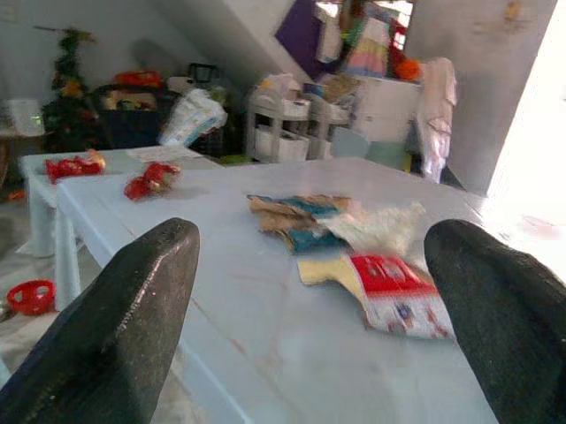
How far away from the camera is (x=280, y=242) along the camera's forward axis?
0.434 metres

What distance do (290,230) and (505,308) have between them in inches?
14.38

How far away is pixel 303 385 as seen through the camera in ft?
0.789

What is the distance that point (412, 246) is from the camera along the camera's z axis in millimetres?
420

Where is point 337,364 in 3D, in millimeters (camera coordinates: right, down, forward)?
(40, 115, 261)

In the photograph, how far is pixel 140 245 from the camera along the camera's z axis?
7.9cm

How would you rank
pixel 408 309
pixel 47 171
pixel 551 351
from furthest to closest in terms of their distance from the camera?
pixel 47 171 → pixel 408 309 → pixel 551 351

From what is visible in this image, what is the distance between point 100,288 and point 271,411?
0.622 ft

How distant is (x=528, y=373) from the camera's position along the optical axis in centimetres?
6.4

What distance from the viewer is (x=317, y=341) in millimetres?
284

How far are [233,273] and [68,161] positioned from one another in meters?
1.120

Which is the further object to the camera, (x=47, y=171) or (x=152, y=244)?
(x=47, y=171)

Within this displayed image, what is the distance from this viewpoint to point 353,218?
44.6cm

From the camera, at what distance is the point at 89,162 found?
1254 millimetres

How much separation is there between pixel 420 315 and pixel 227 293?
0.554 ft

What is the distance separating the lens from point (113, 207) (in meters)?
0.464

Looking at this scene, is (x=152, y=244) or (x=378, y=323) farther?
(x=378, y=323)

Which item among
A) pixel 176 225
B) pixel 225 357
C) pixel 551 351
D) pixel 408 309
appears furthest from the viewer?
pixel 408 309

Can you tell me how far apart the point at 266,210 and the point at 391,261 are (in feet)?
0.578

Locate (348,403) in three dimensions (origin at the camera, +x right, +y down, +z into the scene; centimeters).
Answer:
(4.2, 12.6, 22.9)

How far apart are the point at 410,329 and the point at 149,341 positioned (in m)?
0.263

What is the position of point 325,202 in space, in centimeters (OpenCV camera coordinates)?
(5.9, -0.6, 49.7)

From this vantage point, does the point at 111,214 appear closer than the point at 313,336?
No
